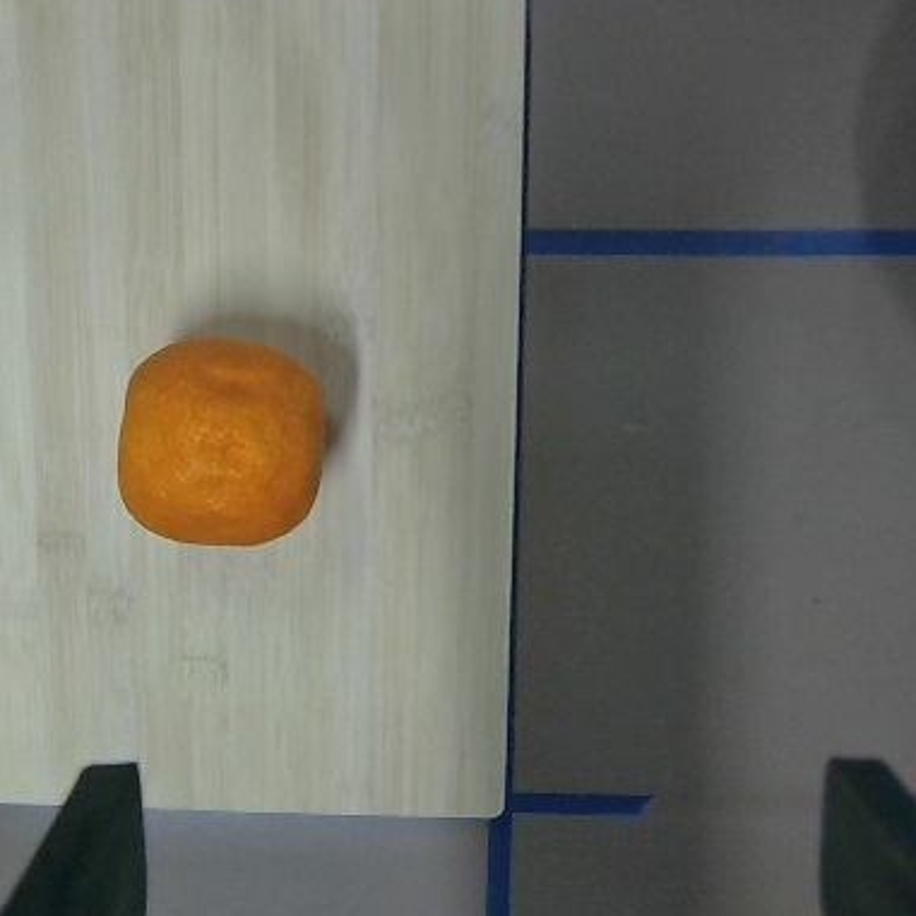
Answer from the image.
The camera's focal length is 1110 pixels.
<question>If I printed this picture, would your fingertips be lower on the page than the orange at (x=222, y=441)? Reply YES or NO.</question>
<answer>YES</answer>
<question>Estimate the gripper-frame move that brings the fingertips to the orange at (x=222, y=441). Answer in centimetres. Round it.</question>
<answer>6cm left / 2cm up / 19cm forward</answer>
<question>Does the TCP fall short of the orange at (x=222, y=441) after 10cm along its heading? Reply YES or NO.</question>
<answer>YES</answer>
